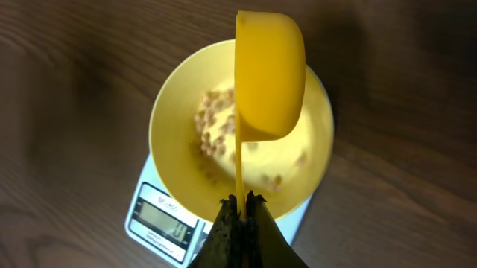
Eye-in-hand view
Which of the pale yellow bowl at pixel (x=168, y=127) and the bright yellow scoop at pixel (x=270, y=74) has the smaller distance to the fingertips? the bright yellow scoop
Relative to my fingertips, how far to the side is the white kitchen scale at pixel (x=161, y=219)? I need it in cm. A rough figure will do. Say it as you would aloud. left by seven centimetres
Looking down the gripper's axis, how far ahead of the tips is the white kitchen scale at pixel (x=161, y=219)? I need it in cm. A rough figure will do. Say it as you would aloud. ten centimetres
